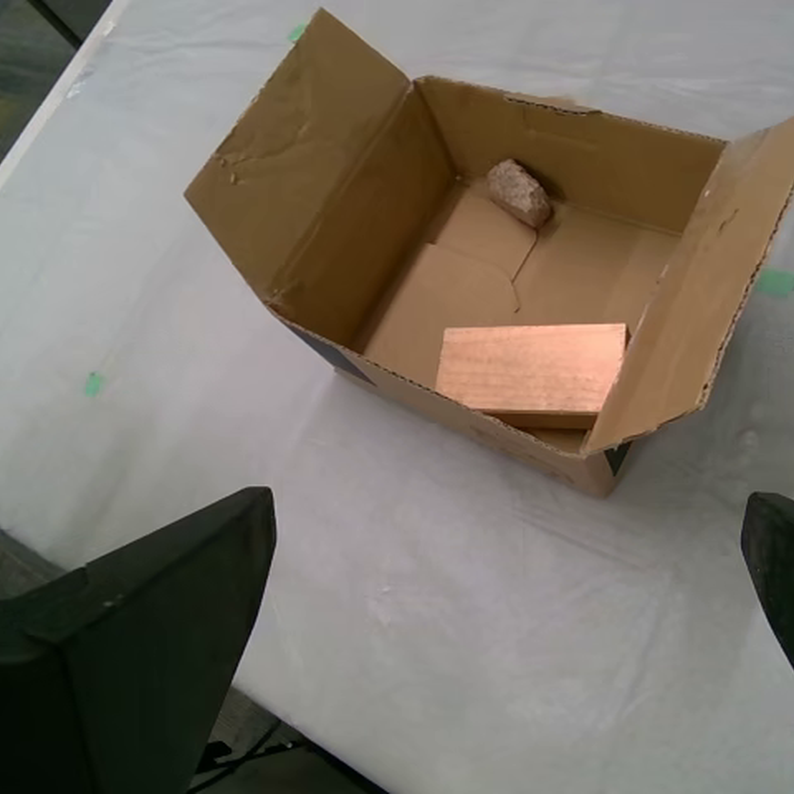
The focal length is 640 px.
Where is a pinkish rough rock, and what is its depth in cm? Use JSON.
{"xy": [515, 189], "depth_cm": 48.3}
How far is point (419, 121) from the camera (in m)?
0.48
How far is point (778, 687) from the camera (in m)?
0.35
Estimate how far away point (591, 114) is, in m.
0.40
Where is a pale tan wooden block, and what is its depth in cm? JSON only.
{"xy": [533, 376], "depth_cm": 41.5}
